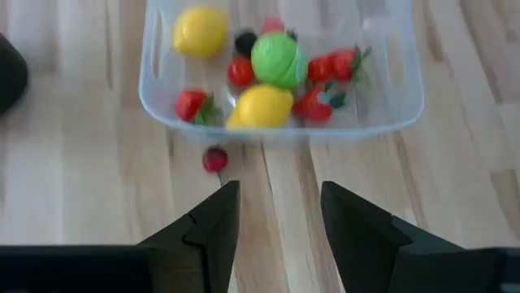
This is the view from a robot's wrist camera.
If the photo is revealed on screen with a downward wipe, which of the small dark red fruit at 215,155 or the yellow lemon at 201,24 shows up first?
the yellow lemon

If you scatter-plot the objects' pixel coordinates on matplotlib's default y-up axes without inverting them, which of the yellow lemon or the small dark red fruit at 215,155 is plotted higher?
the small dark red fruit

